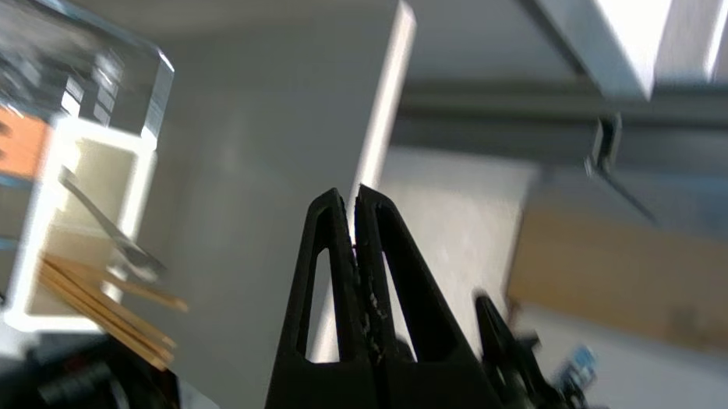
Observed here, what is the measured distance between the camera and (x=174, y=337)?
0.359 metres

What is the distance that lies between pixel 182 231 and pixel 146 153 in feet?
0.270

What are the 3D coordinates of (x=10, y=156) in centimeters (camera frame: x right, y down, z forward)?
(-26.1, -3.6, 34.6)

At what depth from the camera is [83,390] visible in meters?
0.694

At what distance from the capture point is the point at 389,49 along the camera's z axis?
0.995ft

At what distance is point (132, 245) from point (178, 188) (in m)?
0.064

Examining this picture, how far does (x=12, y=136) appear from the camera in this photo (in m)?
0.345

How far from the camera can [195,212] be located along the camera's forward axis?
0.375 metres

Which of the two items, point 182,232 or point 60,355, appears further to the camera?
point 60,355

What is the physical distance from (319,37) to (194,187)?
5.75 inches

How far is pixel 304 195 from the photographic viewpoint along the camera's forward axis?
32.1 centimetres

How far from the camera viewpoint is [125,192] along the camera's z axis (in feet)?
1.320

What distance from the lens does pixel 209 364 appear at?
1.104 feet

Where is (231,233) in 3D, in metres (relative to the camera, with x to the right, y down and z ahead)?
(-0.095, 0.021, 0.350)

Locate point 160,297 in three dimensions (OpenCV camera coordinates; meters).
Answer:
(-0.159, 0.072, 0.374)

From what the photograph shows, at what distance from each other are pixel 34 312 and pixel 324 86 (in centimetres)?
26.7

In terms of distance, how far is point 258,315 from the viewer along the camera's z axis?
12.72 inches

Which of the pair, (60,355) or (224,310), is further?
(60,355)

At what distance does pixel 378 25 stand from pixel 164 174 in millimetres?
212

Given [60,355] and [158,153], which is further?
[60,355]

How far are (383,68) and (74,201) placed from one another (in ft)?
0.892
